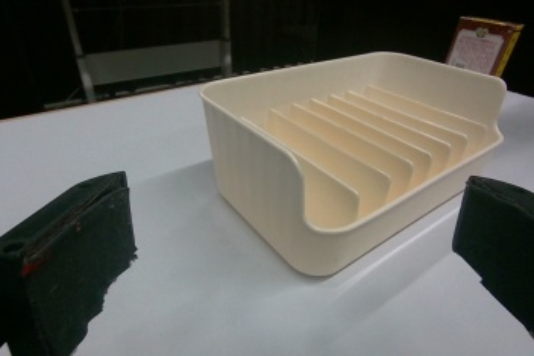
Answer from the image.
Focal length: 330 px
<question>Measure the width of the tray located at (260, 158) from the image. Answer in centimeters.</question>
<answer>Around 23.9 cm</answer>
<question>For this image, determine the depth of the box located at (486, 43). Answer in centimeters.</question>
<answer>Around 37.1 cm</answer>
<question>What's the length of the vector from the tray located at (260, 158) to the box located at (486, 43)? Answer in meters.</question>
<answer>Around 0.341 m</answer>
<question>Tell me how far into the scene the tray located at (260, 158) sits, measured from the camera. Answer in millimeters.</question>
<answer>Around 194 mm</answer>
